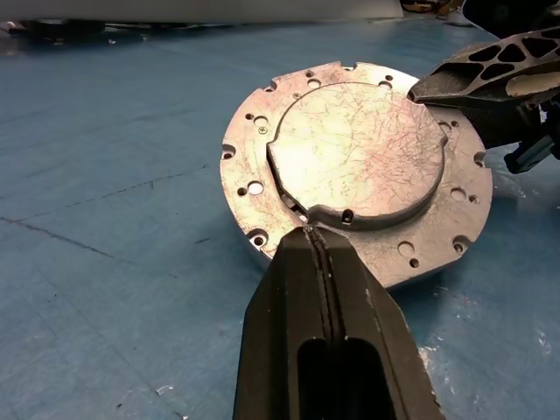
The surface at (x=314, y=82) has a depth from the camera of 0.149 metres.
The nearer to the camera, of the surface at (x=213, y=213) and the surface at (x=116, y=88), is the surface at (x=213, y=213).
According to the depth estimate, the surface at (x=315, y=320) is 0.063 metres from the camera.
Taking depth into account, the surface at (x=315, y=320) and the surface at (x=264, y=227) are 0.056 metres apart.
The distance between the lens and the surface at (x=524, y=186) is 0.202 metres.
